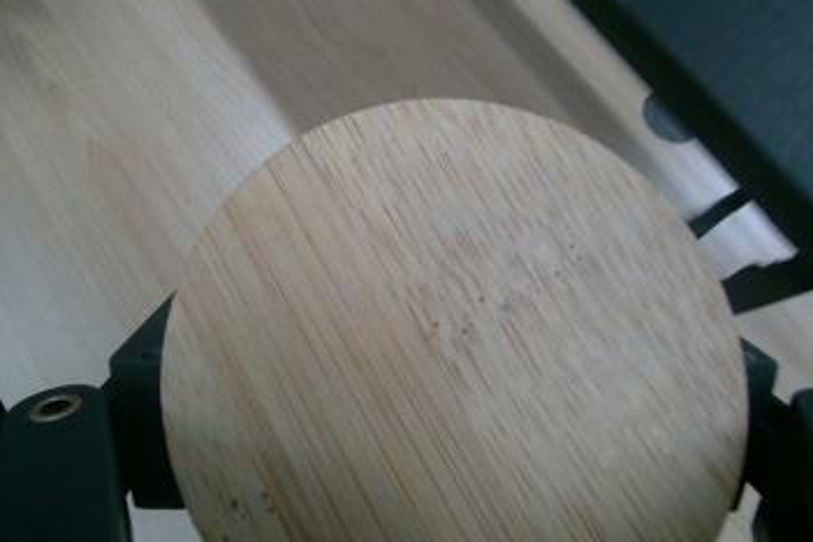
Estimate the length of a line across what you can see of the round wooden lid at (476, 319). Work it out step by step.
True size ~ 7.8 cm
Endpoints: (172, 319), (730, 319)
Apparent size = 730 - 172 = 558 px
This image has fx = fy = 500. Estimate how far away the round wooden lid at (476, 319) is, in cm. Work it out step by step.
Distance = focal length * true size / apparent size = 500 * 7.8 / 558 = 7.0 cm
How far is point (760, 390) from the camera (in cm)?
7.6
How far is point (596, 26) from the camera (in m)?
0.165
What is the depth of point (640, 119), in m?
0.404
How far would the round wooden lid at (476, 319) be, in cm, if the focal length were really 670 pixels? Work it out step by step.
Distance = focal length * true size / apparent size = 670 * 7.8 / 558 = 9.4 cm
